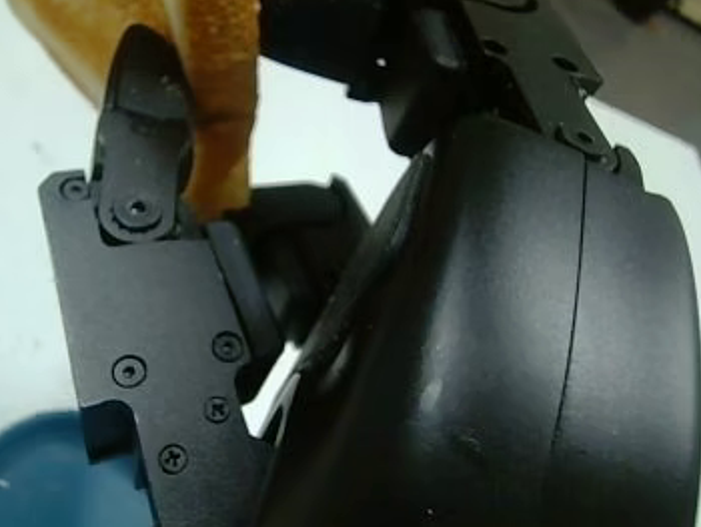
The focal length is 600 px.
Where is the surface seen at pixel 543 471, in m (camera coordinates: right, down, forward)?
(0.017, 0.019, 0.058)

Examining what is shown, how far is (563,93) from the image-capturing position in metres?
0.097

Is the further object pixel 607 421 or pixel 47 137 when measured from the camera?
pixel 47 137

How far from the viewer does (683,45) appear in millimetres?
3167

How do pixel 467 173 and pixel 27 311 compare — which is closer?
pixel 467 173

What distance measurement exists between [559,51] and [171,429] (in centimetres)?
8.6

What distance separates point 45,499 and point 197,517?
0.551 feet

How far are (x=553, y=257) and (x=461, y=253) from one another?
11 millimetres

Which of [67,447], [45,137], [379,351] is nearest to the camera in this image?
[379,351]

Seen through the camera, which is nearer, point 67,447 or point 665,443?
point 665,443

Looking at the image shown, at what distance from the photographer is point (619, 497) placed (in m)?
0.059

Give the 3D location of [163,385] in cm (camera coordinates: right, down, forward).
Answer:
(-2.2, 1.4, 6.8)

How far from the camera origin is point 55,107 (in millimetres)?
275

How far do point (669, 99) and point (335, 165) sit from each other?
2841 millimetres

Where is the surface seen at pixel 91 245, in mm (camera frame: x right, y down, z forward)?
(-33, -2, 73)

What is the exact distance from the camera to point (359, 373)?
0.201ft

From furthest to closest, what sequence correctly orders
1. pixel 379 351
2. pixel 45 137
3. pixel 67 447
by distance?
pixel 45 137 > pixel 67 447 > pixel 379 351

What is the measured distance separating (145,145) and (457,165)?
0.139ft

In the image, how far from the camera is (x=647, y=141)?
58.0cm

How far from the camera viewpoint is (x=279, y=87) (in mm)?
359

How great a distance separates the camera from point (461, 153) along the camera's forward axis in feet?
0.245

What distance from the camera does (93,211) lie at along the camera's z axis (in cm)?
7.6
